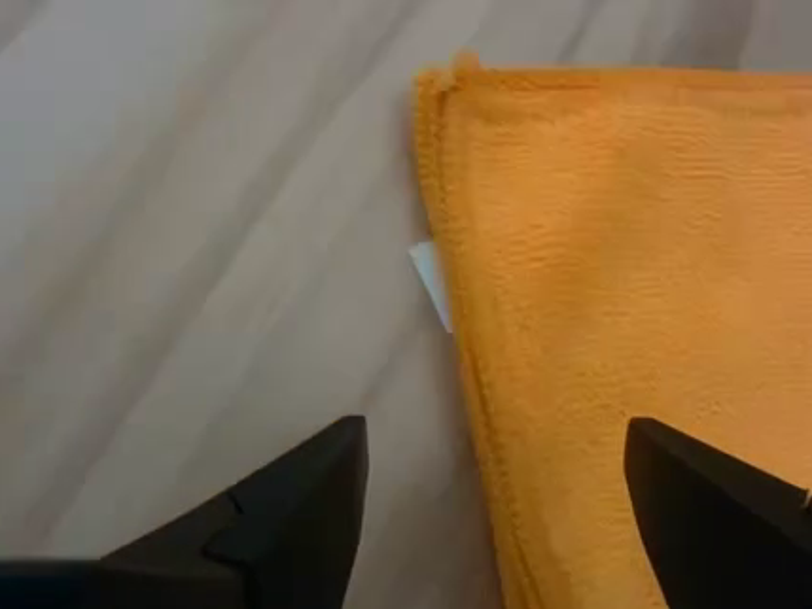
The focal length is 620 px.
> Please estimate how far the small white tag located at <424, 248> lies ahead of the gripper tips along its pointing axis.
3.4cm
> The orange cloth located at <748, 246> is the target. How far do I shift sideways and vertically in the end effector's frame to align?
6.6cm right, 2.6cm up
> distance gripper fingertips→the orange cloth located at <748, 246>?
9.3cm
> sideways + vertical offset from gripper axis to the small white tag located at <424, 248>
1.6cm left, 3.0cm up
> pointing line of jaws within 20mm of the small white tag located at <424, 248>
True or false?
False
